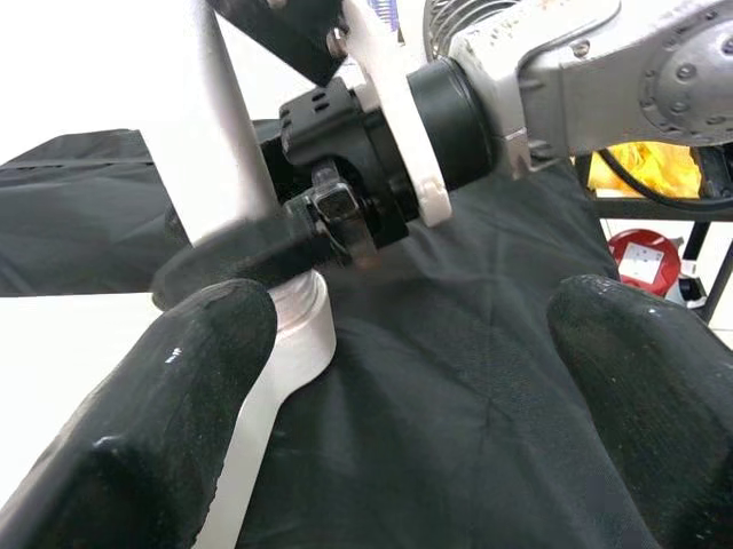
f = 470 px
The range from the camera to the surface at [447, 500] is 17.4 cm.
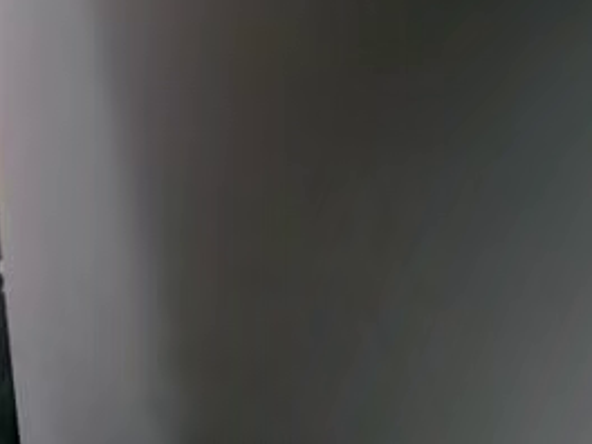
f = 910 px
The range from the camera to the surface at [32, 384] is 6.0 cm.
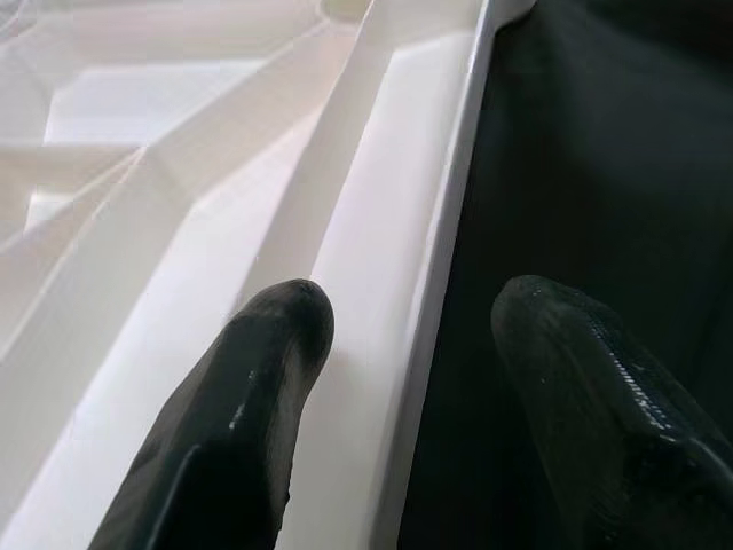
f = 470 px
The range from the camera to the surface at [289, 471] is 7.1 cm.
